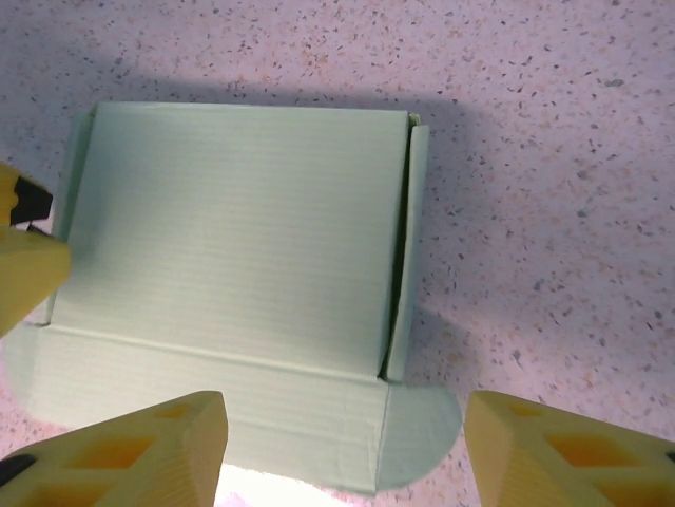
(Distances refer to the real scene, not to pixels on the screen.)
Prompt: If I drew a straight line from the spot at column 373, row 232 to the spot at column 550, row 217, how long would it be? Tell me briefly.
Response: Somewhere around 8.6 centimetres.

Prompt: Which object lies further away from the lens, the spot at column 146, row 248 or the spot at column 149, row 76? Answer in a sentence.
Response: The spot at column 149, row 76 sits farther back.

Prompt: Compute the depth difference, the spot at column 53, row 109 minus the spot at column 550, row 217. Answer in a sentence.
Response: My estimate is 5.7 centimetres.

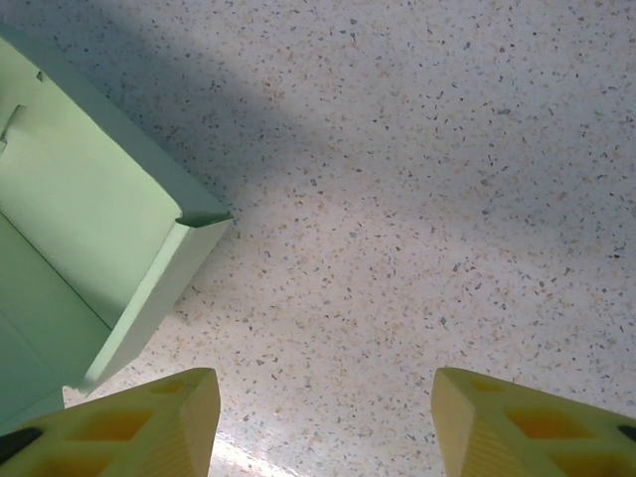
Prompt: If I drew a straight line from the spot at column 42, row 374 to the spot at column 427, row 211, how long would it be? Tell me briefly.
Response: Somewhere around 21.2 centimetres.

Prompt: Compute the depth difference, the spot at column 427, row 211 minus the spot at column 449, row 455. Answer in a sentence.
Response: My estimate is 14.6 centimetres.

